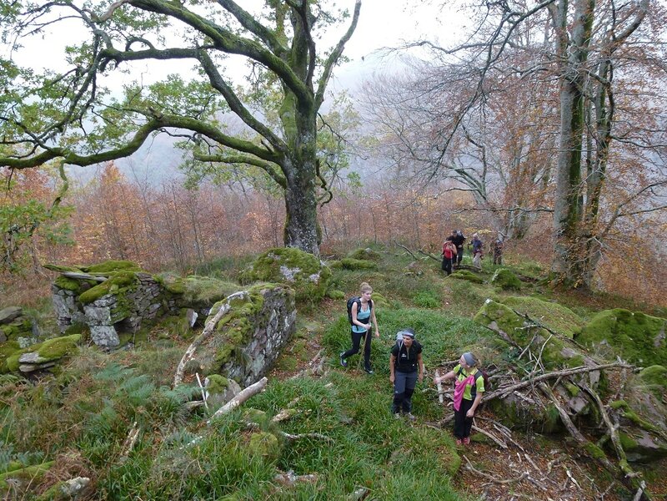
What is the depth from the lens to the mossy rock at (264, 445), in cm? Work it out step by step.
Opposite edges: (247, 445), (279, 445)
Actual span across the line of sight ≈ 29.5 cm
Span in pixels = 279 - 247 = 32 px
Focal length ≈ 330 px
Depth = focal length * actual span / span in pixels = 330 * 29.5 / 32 = 304.2 cm
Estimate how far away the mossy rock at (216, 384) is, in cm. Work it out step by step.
Opposite edges: (205, 384), (228, 384)
Actual span across the line of sight ≈ 26.8 cm
Span in pixels = 228 - 205 = 23 px
Depth = focal length * actual span / span in pixels = 330 * 26.8 / 23 = 384.5 cm
